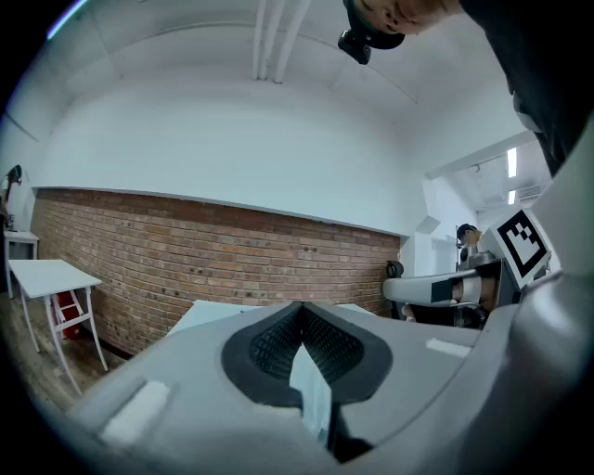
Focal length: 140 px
I'm trying to figure out if the spot at (278, 259) or the spot at (342, 242) is closer to the camera. Which?
A: the spot at (342, 242)
B: the spot at (278, 259)
=> B
Please tell me whether the spot at (228, 142) or the spot at (349, 159) is farther from the camera.
A: the spot at (228, 142)
B: the spot at (349, 159)
=> B
How far into the scene is the spot at (201, 161), counting from the camera?
A: 13.4 inches
B: 61.7 inches
C: 28.7 inches
D: 132.5 inches
=> C
Work out how far the spot at (387, 206) is from the camera's viewpoint.
A: 45.4 inches
B: 76.1 inches
C: 27.1 inches
=> A
What's the distance between the spot at (342, 249) and the spot at (342, 242)?
A: 2.1 inches
B: 5.8 inches
C: 3.5 inches
=> A
I'd like the distance from the camera to the spot at (342, 249).
A: 44.0 inches
B: 24.8 inches
=> A
The spot at (278, 259) to the spot at (349, 159), how far?
A: 56.9 inches
B: 18.7 inches
C: 27.1 inches
D: 39.3 inches
=> D
